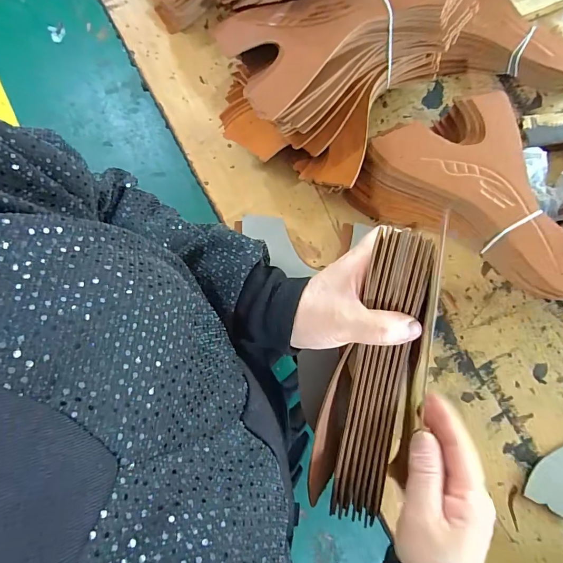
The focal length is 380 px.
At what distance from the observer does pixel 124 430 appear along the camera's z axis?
174mm

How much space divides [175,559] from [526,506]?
33.6 centimetres

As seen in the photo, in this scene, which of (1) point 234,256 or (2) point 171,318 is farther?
(1) point 234,256

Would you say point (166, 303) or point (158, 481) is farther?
point (166, 303)

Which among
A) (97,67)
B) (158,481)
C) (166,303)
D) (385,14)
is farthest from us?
(97,67)

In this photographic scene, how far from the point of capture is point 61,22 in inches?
59.08

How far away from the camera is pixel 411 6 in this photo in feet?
1.075

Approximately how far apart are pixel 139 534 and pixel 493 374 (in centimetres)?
34.1

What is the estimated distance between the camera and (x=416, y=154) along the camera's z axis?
36.3cm

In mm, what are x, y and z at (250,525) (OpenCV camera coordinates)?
(-15, 122, 195)

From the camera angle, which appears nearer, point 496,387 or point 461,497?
point 461,497

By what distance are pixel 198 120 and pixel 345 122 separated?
167 mm

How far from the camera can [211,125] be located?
0.430m

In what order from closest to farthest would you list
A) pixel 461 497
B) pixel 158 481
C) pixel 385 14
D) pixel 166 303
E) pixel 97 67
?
pixel 158 481 → pixel 166 303 → pixel 461 497 → pixel 385 14 → pixel 97 67

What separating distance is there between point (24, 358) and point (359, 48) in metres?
0.370

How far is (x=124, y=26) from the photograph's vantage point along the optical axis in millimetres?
459

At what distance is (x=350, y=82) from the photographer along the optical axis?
1.234 ft

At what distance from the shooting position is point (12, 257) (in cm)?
17.4

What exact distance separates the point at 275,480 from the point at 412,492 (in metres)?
0.104

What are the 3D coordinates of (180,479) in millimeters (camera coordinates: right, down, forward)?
(-49, 97, 190)

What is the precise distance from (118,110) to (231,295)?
145.1cm

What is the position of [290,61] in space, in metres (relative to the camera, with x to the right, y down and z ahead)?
(0.008, -0.196, 0.337)

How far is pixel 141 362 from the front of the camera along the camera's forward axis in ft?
0.625
